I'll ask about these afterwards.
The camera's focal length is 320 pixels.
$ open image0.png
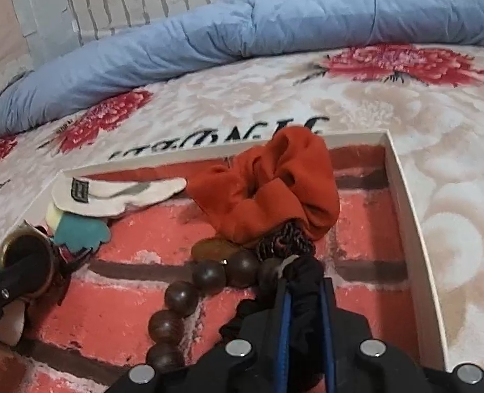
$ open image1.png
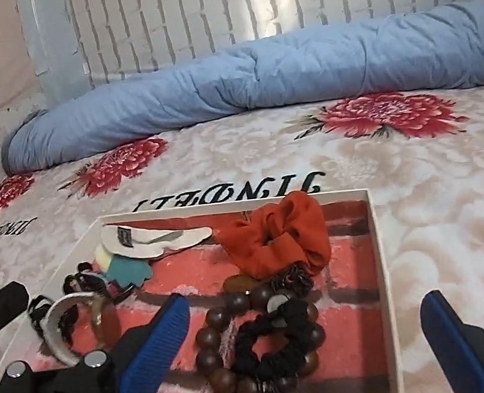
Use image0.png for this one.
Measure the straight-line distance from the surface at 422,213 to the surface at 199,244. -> 0.141 m
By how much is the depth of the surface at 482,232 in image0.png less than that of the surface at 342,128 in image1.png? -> 0.349 m
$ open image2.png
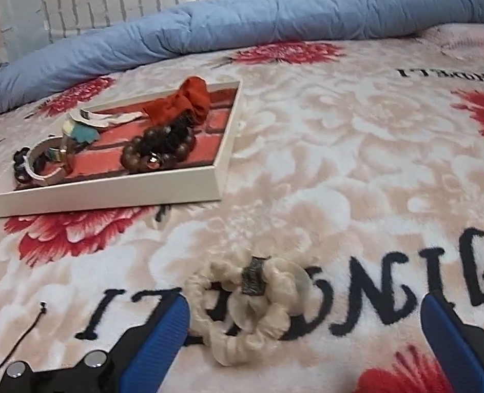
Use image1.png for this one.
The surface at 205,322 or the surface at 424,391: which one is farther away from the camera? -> the surface at 205,322
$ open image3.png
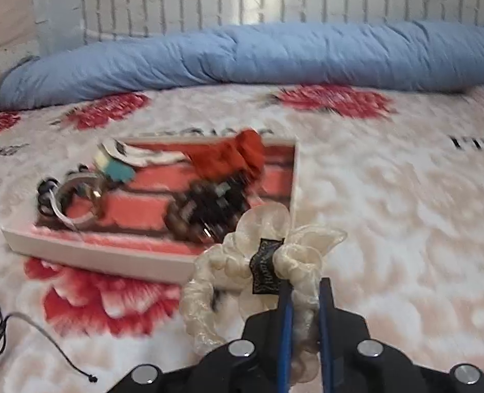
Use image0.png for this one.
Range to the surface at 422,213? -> 0.174 m
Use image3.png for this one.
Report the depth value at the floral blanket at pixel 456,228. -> 0.270 m
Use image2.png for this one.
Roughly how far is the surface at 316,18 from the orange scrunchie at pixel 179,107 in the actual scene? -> 0.551 m
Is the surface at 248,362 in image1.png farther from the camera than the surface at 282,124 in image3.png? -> nope
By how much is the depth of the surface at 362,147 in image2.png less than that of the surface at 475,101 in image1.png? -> 0.178 m
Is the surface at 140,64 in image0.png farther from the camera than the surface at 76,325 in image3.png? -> yep
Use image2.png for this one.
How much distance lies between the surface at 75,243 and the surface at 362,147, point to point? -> 0.289 m
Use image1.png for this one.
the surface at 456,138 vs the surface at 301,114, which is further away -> the surface at 301,114
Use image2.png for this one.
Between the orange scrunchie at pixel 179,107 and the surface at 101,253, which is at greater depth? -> the orange scrunchie at pixel 179,107
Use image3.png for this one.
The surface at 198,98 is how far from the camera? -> 0.727 m
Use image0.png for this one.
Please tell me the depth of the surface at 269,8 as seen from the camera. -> 0.562 m
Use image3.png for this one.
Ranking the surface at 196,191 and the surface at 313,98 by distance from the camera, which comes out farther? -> the surface at 313,98
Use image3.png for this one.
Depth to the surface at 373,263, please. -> 0.250 m
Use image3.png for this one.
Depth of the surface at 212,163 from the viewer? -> 0.395 m
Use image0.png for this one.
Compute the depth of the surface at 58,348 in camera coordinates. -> 0.167 m
